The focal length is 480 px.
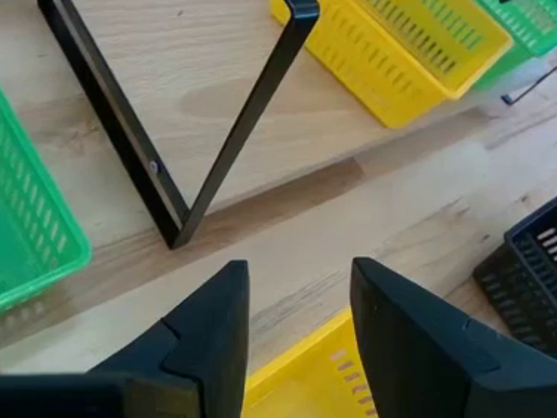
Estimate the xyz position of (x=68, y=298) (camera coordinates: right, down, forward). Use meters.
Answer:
(-0.111, 0.047, 0.248)

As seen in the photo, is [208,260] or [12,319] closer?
[12,319]

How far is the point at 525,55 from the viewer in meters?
0.369

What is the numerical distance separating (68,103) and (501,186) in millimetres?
364

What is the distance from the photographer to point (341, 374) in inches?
11.38

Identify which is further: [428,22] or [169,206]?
[428,22]

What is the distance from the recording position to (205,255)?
0.291 meters

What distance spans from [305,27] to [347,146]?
0.589ft

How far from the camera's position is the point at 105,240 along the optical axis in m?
0.270

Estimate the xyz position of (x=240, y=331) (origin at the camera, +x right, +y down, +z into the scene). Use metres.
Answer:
(-0.007, 0.021, 0.084)

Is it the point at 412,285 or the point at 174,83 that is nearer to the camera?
the point at 412,285

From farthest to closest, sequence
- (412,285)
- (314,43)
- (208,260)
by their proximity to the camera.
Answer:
(314,43) → (208,260) → (412,285)

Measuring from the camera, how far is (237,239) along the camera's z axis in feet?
1.002

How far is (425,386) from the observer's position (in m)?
0.072

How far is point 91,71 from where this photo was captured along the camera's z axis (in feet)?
0.952

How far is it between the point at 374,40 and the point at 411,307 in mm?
255

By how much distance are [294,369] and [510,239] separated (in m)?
0.172

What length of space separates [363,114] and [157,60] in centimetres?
14.4

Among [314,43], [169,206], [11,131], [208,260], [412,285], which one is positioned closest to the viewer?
[412,285]

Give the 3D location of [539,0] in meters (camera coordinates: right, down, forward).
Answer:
(0.227, -0.181, 0.421)

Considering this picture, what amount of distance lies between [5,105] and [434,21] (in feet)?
1.012

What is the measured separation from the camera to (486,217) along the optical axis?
0.411 meters

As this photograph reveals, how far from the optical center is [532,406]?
49mm
